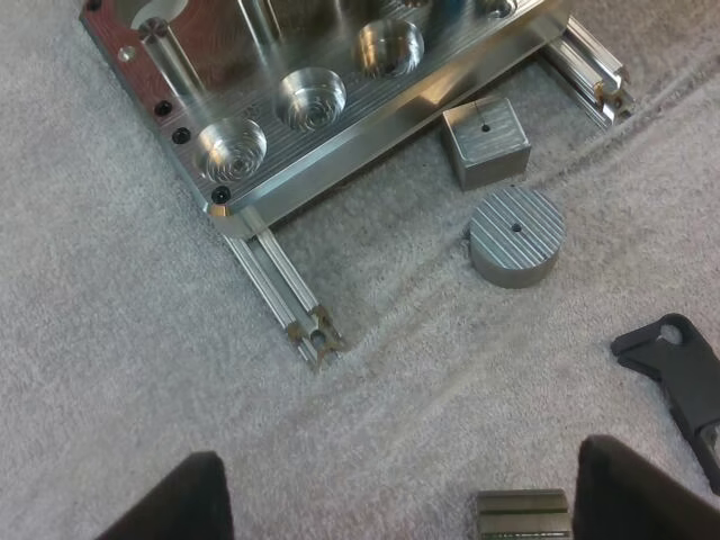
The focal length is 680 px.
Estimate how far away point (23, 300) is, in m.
0.418
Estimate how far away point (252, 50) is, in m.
0.394
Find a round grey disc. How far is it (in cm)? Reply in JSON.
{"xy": [515, 225], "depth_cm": 37.0}
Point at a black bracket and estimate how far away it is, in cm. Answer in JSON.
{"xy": [668, 351], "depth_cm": 35.4}
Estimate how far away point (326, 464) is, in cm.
36.4
